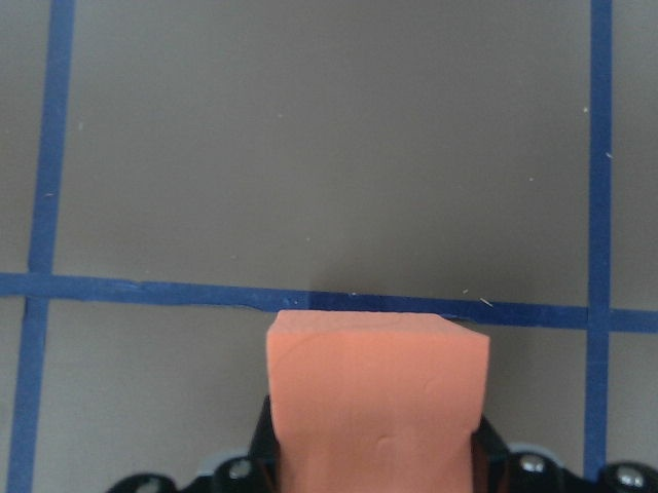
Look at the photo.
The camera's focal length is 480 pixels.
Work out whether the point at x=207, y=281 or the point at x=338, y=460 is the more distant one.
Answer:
point at x=207, y=281
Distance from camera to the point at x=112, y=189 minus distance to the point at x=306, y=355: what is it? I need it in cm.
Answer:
7
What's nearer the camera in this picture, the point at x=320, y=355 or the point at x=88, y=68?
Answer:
point at x=320, y=355
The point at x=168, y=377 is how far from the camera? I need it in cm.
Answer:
19
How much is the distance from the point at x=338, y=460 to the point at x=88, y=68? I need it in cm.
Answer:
18
